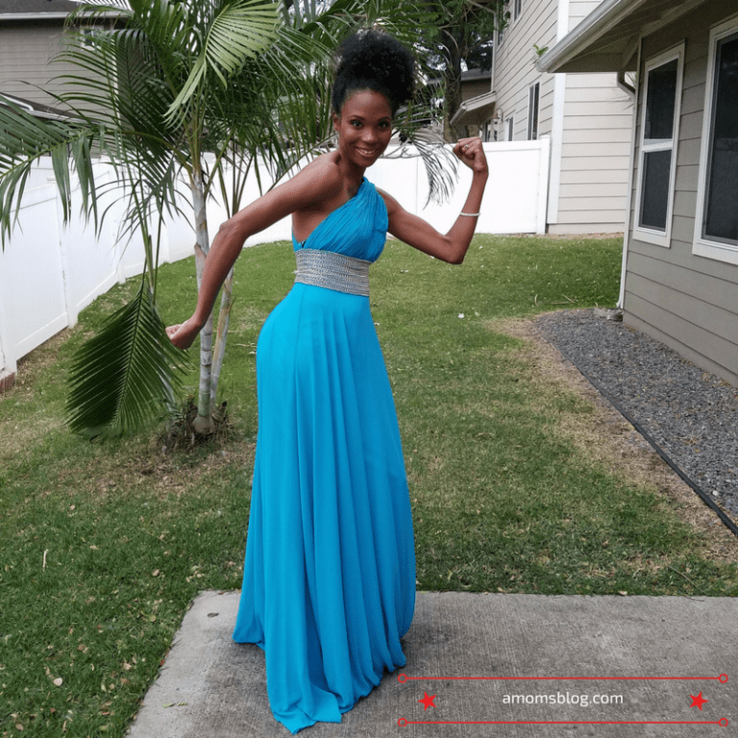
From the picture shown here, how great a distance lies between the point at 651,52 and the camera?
303 inches

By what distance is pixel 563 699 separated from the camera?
7.82ft

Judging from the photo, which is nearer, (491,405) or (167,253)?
(491,405)

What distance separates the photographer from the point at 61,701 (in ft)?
8.25

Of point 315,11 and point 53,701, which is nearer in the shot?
point 53,701

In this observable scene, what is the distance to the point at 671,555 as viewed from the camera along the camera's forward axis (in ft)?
11.1

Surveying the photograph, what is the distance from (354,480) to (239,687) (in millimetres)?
856

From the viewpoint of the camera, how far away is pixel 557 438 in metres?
4.94

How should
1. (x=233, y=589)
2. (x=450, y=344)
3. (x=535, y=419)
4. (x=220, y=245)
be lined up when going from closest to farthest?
(x=220, y=245), (x=233, y=589), (x=535, y=419), (x=450, y=344)

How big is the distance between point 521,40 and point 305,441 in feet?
53.4

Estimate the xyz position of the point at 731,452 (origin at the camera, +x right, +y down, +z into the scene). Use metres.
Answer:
(2.28, 0.52, 4.57)

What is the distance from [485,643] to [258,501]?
1.02m

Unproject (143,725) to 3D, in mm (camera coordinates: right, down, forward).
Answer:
(-721, 1142, 2322)

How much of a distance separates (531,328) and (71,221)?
17.5 feet

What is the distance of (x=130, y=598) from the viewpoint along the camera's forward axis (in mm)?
3152

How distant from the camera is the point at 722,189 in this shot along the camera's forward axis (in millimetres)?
6008

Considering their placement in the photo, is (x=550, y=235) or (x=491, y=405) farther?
(x=550, y=235)

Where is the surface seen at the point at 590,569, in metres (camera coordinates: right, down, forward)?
(1.00, 0.91, 3.28)

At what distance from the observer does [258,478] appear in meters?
2.40

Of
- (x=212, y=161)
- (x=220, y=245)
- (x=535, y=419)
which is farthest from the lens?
(x=212, y=161)

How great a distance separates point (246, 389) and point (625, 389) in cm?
316

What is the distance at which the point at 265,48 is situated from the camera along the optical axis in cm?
338

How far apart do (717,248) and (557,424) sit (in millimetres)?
2201
